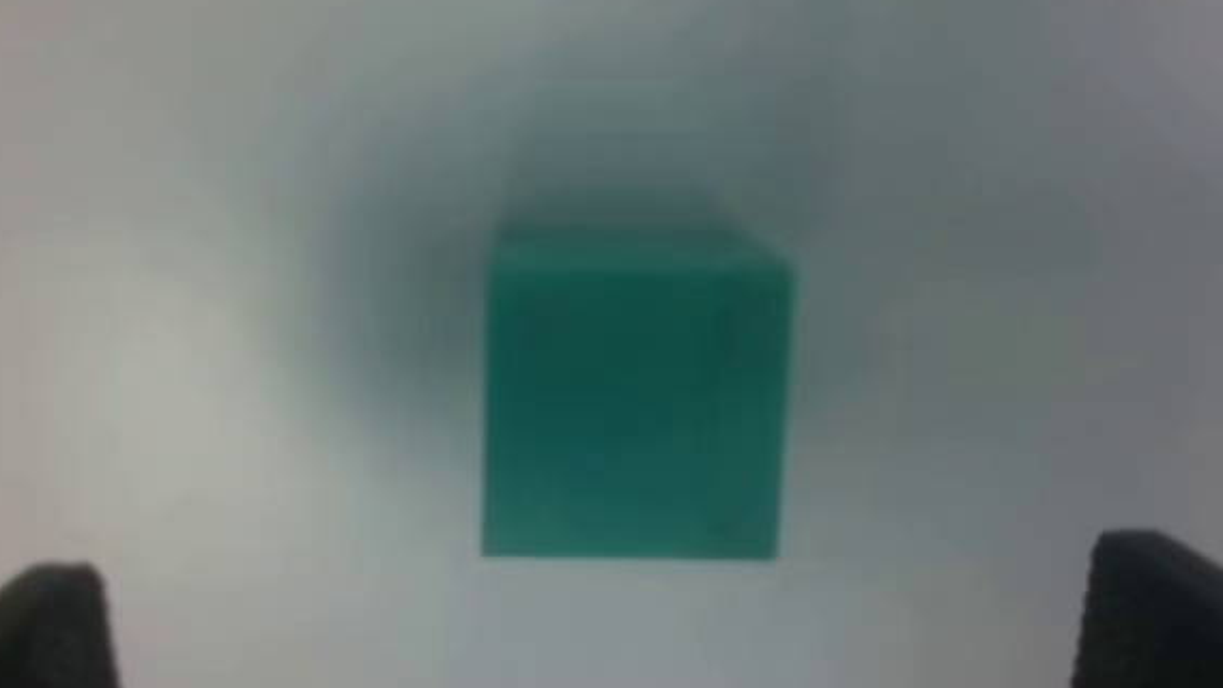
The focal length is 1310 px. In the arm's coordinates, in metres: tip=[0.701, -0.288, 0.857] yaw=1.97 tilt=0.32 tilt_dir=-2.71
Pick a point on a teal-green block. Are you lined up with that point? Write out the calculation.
Teal-green block: at (637, 394)
Going straight down, the gripper lands at: (542, 422)
Error right in the image ~ 0.012 m
Error up in the image ~ 0.010 m
Image right, in the arm's axes = (cos(yaw), sin(yaw)) = (cos(1.97), sin(1.97)) = (-0.389, 0.921)
Image up, in the arm's axes = (-sin(yaw), cos(yaw)) = (-0.921, -0.389)
Move = error right * image right + error up * image up = 0.012 * (-0.389, 0.921) + 0.010 * (-0.921, -0.389) = (-0.014, 0.007) m
Target = tip + move = (0.701, -0.288) + (-0.014, 0.007) = (0.687, -0.281) m
Distance to move = sqrt((-0.014)**2 + 0.007**2) = 0.016 m
Lined up (within 0.02 m)? 0.016 < 0.02, so yes
